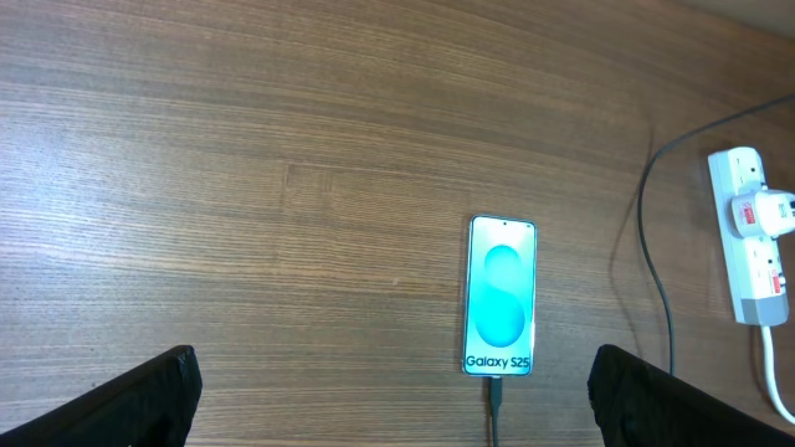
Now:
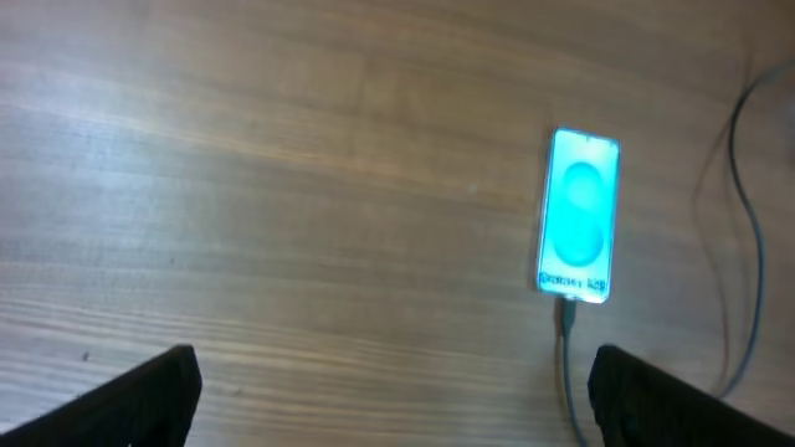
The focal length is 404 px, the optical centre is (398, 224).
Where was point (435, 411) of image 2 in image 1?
out of view
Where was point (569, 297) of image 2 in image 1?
[495, 377]
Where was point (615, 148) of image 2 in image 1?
[532, 228]
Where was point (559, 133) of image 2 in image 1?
[477, 220]
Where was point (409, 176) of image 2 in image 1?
[333, 275]
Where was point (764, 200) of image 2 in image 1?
[674, 260]
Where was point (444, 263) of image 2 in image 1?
[371, 356]
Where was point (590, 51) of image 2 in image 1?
[504, 136]
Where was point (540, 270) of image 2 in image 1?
[466, 354]
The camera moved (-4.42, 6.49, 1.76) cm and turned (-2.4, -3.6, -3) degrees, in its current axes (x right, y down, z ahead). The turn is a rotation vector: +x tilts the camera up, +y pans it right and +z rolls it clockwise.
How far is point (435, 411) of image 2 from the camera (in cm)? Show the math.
Same point in image 1: out of view, so can't triangulate
Estimated depth ≈ 32.0 cm
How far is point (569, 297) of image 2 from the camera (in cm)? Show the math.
Same point in image 1: (495, 377)
Lens distortion: small
Without the rotation = (495, 377) rotated by (2.4, 3.6, 3) degrees = (513, 366)
Disparity in y = 366 − 297 = 69 px
Pixels from centre = 366 − 224 = 142 px
Depth = (focal length × move down − pixels from centre × move ahead) / disparity = (404 × 6.49 − 142 × 1.76) / 69 = (2621.96 − 249.92) / 69 = 2372.04 / 69 = 34.4 cm
